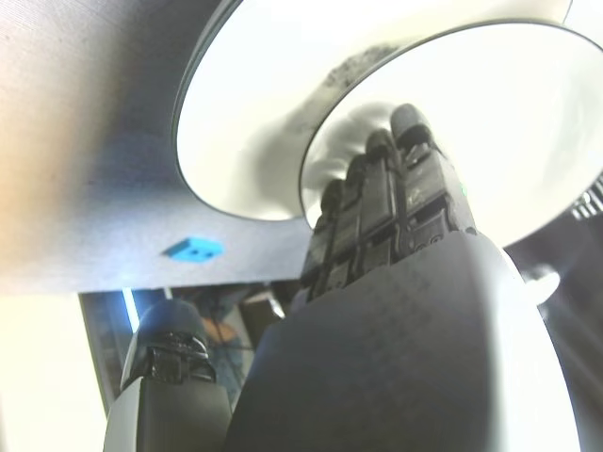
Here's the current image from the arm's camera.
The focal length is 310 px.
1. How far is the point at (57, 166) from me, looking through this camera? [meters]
Around 0.130 meters.
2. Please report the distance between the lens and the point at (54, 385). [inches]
Around 15.4 inches.
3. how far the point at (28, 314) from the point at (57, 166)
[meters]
Around 0.420 meters.
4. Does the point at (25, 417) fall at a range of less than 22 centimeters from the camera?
Nope.
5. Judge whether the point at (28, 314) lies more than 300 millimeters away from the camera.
Yep.
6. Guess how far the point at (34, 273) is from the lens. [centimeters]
Around 19.6 centimeters.
